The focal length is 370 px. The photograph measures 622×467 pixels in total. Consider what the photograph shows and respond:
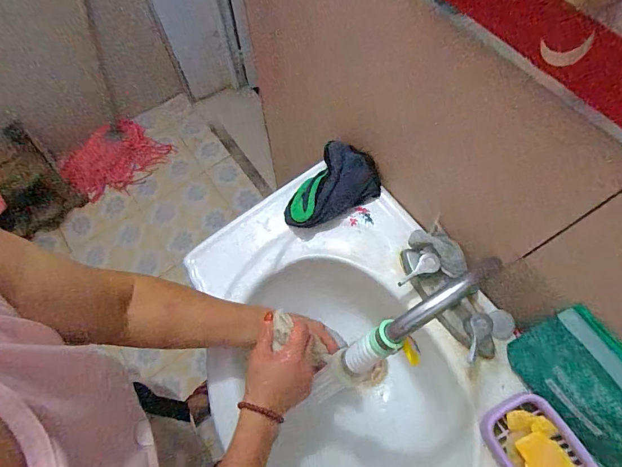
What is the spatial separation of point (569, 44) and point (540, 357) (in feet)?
1.20

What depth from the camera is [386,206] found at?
61.3 centimetres

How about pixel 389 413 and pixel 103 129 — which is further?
pixel 103 129

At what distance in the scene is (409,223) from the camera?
1.963 feet

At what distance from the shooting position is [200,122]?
1.64 meters

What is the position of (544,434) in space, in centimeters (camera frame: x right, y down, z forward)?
(28.4, 24.4, 45.5)

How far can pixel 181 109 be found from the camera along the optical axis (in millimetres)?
1624

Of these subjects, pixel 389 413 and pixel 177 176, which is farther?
pixel 177 176

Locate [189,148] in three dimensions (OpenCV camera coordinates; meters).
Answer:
(-0.521, -0.366, 1.603)

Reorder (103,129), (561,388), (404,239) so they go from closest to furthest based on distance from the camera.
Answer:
(561,388), (404,239), (103,129)

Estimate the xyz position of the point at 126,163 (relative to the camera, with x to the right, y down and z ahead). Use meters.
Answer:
(-0.764, -0.291, 1.548)

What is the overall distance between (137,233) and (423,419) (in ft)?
4.12

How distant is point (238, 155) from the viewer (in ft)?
5.08

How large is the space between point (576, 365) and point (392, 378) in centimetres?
29.9

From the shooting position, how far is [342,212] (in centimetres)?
61.6

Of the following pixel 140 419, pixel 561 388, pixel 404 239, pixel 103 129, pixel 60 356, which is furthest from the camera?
pixel 103 129

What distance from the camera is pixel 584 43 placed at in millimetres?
250

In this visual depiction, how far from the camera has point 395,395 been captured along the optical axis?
638 millimetres

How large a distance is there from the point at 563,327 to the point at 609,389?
0.07 meters

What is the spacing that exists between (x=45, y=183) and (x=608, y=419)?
5.505 feet

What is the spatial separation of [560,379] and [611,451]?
0.09 meters

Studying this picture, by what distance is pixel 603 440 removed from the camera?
17.09 inches
